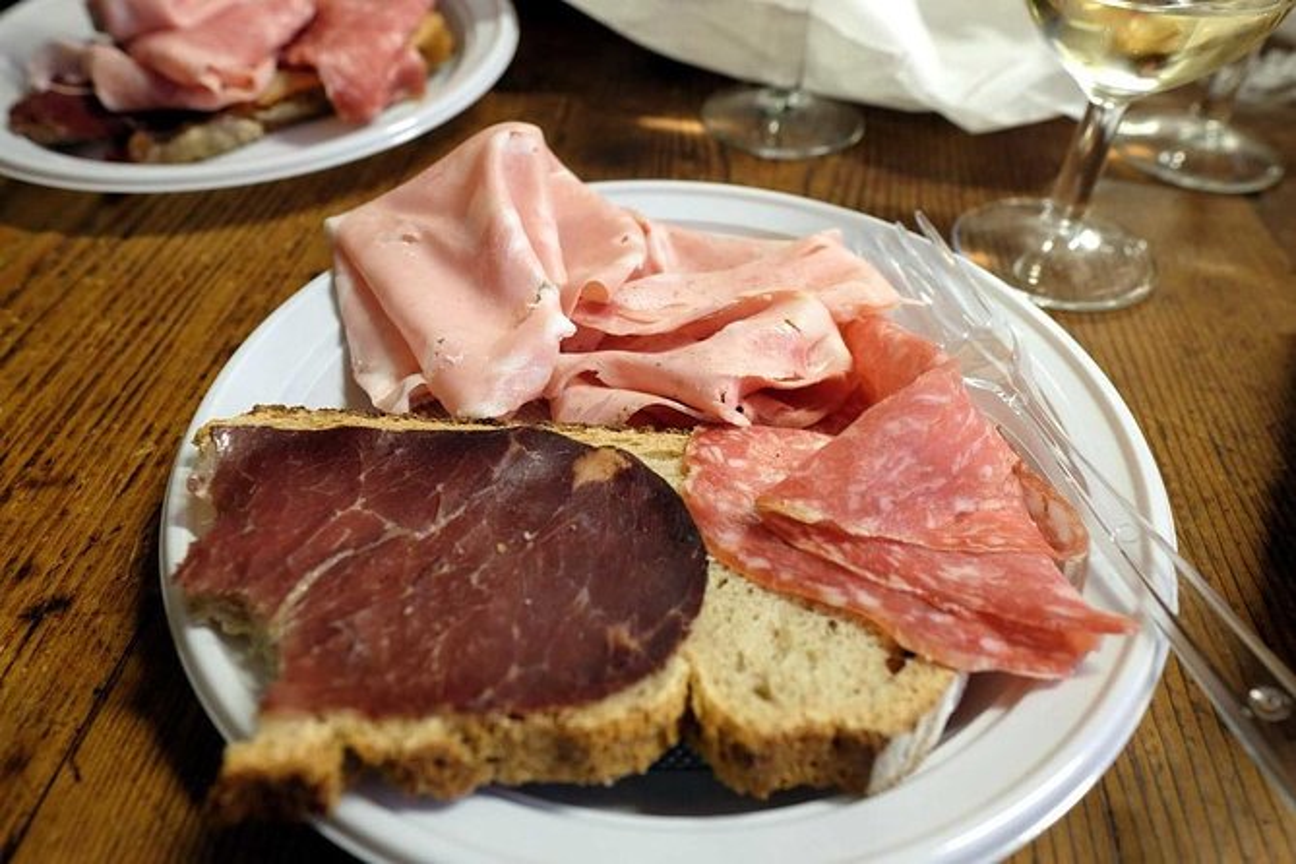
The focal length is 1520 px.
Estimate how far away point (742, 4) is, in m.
0.551
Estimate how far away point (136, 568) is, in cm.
35.5
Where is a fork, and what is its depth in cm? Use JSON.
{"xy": [1107, 508], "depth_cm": 33.9}
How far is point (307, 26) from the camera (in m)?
0.535
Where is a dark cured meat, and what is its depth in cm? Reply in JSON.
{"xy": [448, 566], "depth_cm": 30.3}
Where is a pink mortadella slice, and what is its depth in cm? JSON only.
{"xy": [475, 276], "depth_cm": 39.4}
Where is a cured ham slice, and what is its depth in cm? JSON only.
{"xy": [835, 586], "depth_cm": 31.4}
